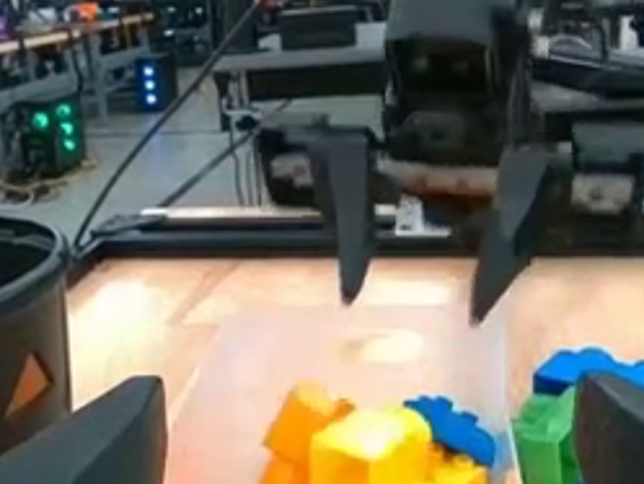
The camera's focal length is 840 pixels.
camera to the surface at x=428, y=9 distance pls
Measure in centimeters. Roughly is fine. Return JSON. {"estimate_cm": 36}
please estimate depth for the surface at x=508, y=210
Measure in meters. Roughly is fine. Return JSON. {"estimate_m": 0.35}
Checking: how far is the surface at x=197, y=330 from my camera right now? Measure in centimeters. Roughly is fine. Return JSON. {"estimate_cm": 64}
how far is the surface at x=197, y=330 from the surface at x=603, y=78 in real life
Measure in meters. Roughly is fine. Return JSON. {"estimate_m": 0.67}
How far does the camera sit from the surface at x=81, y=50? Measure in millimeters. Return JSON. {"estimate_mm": 4857}
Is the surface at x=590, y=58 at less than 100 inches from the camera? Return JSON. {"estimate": true}
